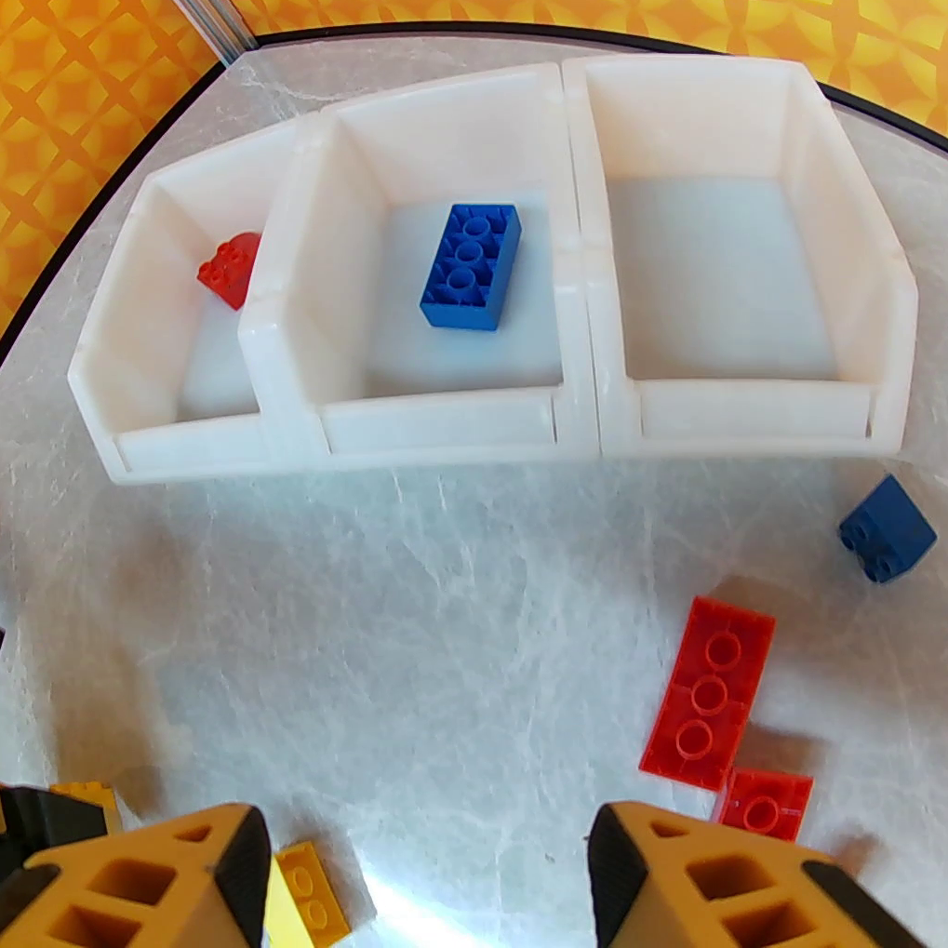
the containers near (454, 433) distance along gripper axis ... 163 mm
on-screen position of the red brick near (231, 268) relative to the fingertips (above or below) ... Above
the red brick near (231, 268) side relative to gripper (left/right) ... Left
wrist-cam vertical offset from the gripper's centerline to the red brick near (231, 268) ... 54 mm up
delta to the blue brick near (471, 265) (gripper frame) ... 24 mm right / 58 mm up / 233 mm forward
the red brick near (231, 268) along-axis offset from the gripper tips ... 301 mm
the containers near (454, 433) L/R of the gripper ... Right
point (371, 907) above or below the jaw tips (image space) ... Below
